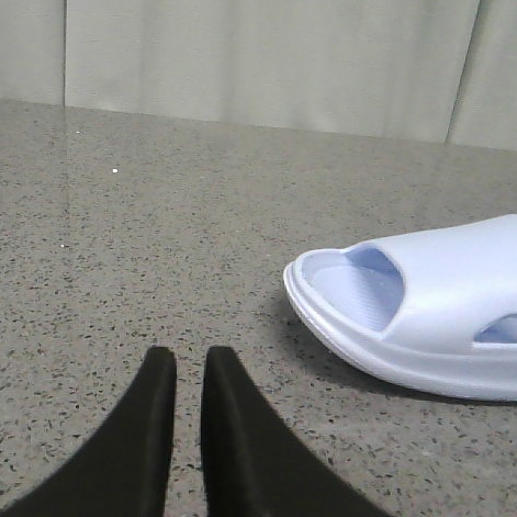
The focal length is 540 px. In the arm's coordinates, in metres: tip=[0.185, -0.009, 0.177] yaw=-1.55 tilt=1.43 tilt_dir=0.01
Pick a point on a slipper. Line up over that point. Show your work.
Slipper: pixel (433, 307)
Spot straight below the gripper: below the picture
Offset right in the picture ≈ 0.105 m
Offset up in the picture ≈ 0.096 m
Picture right, in the arm's axes = (cos(yaw), sin(yaw)) = (cos(-1.55), sin(-1.55)) = (0.021, -1.000)
Picture up, in the arm's axes = (-sin(yaw), cos(yaw)) = (1.000, 0.021)
Move = offset right × picture right + offset up × picture up = 0.105 × (0.021, -1.000) + 0.096 × (1.000, 0.021) = (0.098, -0.103) m
Goal = tip + move = (0.185, -0.009) + (0.098, -0.103) = (0.283, -0.112) m
Length of the move = √(0.098² + (-0.103)²) = 0.142 m
Lined up already (within 0.02 m)? 0.142 ≥ 0.02, so no
